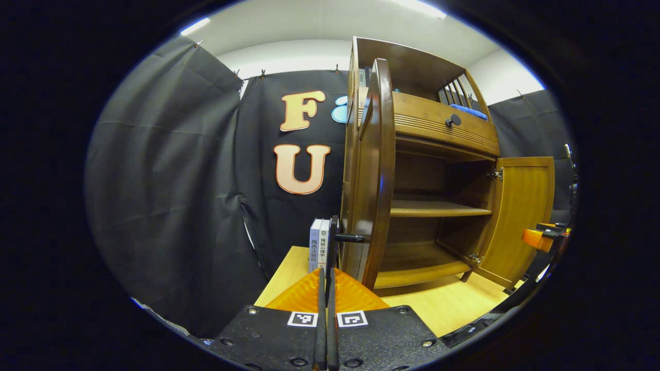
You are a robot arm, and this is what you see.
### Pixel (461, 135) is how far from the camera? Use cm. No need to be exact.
Approx. 35 cm.

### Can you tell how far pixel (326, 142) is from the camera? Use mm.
Approx. 885 mm.

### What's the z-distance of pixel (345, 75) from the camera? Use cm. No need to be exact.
Approx. 87 cm.

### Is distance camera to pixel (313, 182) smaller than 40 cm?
No.

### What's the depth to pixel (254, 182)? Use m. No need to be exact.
Approx. 0.95 m.

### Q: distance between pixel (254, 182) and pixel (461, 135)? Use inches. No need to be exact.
Approx. 42 in.

